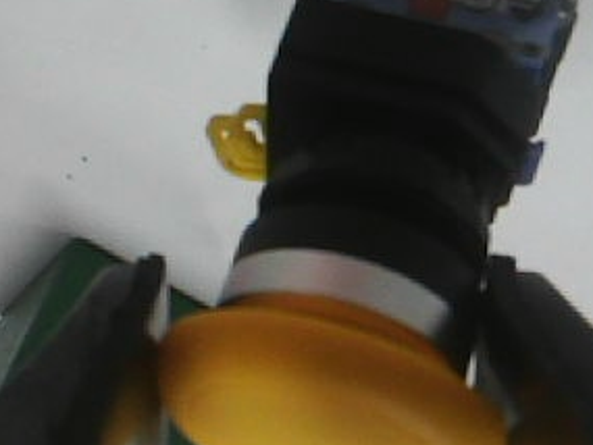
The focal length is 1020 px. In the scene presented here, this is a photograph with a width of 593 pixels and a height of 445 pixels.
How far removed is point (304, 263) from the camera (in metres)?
0.107

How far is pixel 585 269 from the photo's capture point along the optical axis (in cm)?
19.8

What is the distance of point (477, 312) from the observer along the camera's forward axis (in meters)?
0.114

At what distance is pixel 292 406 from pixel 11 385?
26 millimetres

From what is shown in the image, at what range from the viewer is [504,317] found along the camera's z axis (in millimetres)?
108

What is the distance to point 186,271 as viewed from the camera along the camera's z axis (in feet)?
0.751

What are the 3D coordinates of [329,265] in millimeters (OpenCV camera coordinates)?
(3, 4, 106)

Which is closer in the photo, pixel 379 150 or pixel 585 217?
pixel 379 150

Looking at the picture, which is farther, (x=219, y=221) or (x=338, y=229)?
(x=219, y=221)

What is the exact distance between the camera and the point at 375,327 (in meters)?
0.104

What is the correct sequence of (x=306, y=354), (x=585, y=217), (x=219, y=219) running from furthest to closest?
(x=219, y=219), (x=585, y=217), (x=306, y=354)

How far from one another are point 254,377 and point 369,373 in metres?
0.011

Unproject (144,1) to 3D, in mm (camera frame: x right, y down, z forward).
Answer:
(-26, -37, 170)

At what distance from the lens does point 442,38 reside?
117 mm

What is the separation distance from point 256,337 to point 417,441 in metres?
0.018

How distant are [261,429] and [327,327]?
1.4 centimetres

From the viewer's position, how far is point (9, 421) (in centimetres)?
8.7

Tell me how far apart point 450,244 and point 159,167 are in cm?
10.2

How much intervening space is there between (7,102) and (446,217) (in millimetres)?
114

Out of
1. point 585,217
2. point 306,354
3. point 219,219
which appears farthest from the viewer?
point 219,219

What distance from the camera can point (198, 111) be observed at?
0.188 meters

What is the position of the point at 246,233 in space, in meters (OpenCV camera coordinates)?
(-0.006, 0.001, 0.116)

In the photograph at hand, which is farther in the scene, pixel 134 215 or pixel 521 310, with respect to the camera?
pixel 134 215
